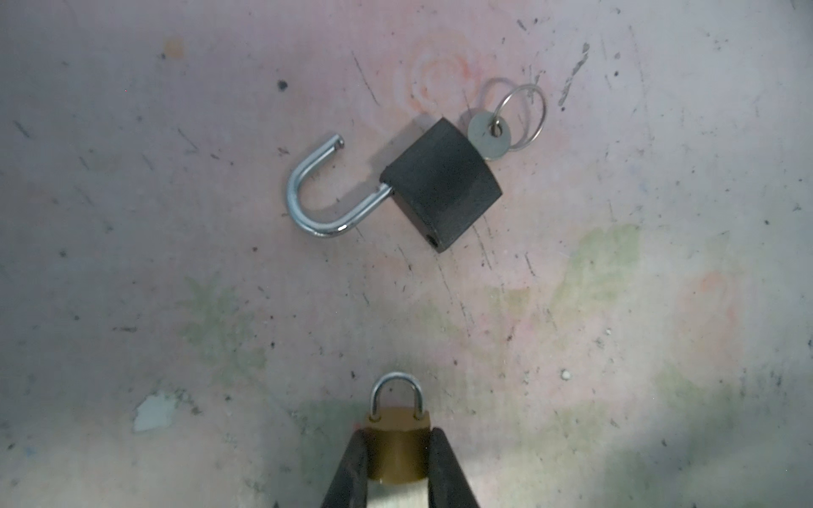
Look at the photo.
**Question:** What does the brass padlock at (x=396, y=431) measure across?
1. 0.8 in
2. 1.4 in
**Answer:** 1. 0.8 in

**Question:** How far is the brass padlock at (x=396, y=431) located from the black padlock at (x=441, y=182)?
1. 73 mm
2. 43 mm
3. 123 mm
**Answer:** 1. 73 mm

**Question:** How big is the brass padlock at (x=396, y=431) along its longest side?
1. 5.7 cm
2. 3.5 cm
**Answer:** 2. 3.5 cm

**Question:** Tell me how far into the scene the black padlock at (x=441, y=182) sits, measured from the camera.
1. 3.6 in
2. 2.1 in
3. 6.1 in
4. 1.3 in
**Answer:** 1. 3.6 in

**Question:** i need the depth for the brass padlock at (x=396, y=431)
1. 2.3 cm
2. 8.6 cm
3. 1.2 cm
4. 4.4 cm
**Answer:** 2. 8.6 cm

